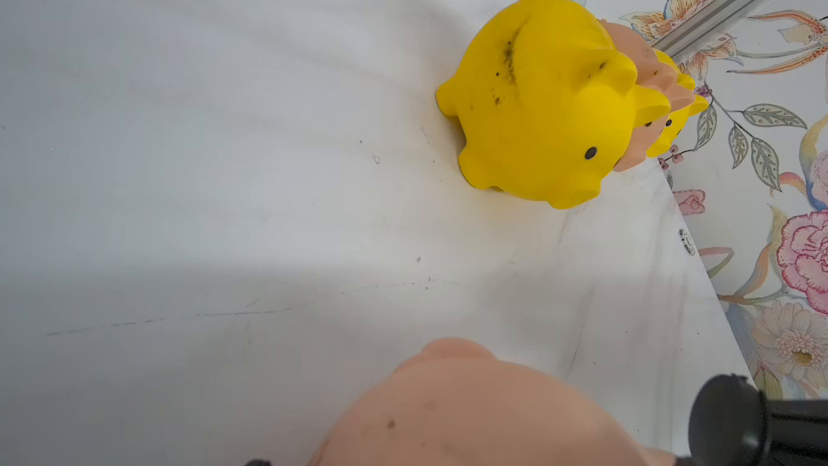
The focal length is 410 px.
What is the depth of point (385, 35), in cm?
25.4
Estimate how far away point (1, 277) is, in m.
0.098
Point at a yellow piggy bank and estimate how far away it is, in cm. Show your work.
Location: (549, 105)
Opposite edges: (469, 45), (611, 169)
Size in the image = √((611 - 469)² + (169 - 45)²) = 189 px
Actual size ≈ 10.4 cm
Distance = focal length × actual size / size in the image = 410 × 10.4 / 189 = 22.6 cm
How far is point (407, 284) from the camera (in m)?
0.190
